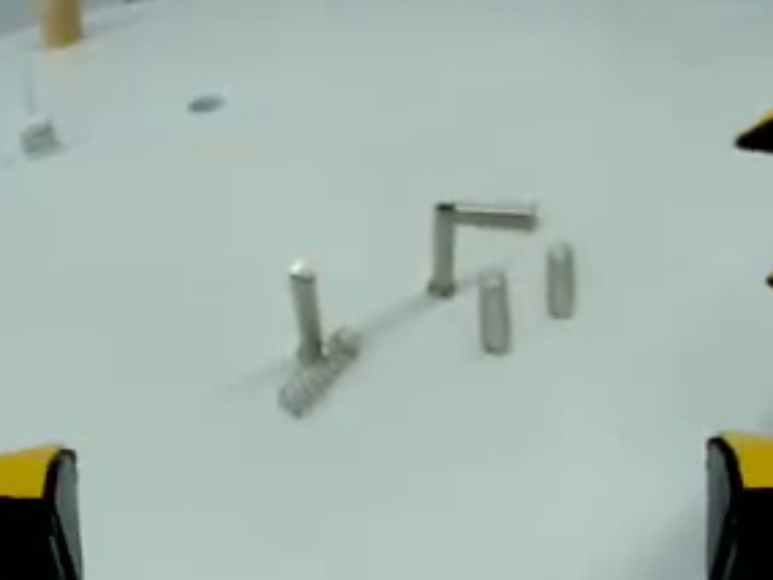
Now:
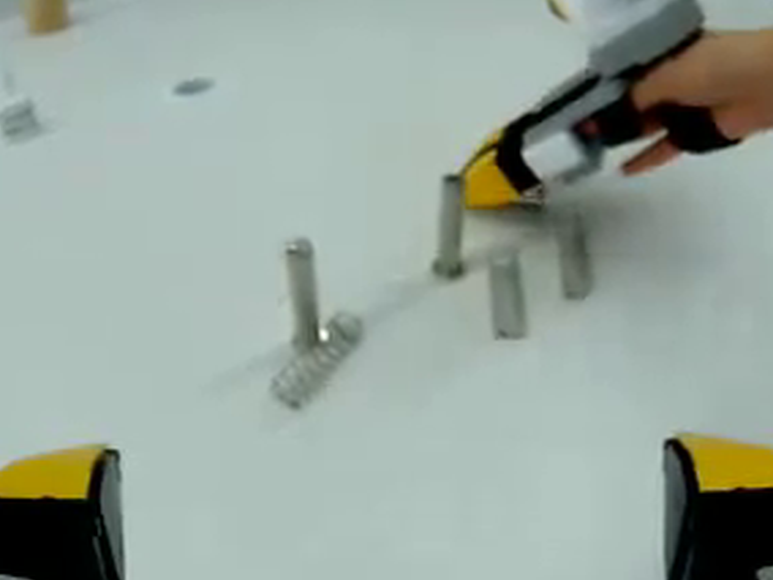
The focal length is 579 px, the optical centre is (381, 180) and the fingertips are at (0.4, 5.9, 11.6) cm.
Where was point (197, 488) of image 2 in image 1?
[208, 489]
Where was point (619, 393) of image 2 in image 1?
[603, 406]
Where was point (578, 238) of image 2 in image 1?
[566, 261]
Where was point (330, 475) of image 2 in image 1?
[329, 477]
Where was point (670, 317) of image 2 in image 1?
[650, 332]
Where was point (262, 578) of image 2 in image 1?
[266, 569]
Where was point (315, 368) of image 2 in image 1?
[317, 379]
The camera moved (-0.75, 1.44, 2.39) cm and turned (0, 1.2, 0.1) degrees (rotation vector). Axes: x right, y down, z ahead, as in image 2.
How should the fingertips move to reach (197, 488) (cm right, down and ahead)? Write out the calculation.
In image 1: (208, 489)
Lens distortion: too large to triangulate
Depth ~ 19.4 cm
Right of the camera ~ -7.2 cm
Down from the camera ~ 12.0 cm
From the fingertips = (right, down, depth) - fingertips = (-7.2, 12.0, 19.4) - (0.4, 5.9, 11.6) = (-7.6, 6.1, 7.8) cm
Between the fingers? no
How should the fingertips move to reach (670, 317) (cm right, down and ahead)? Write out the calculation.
In image 1: (650, 332)
Lens distortion: too large to triangulate
Depth ~ 26.9 cm
Right of the camera ~ 15.1 cm
Down from the camera ~ 7.1 cm
From the fingertips = (right, down, depth) - fingertips = (15.1, 7.1, 26.9) - (0.4, 5.9, 11.6) = (14.7, 1.2, 15.3) cm
Between the fingers? no
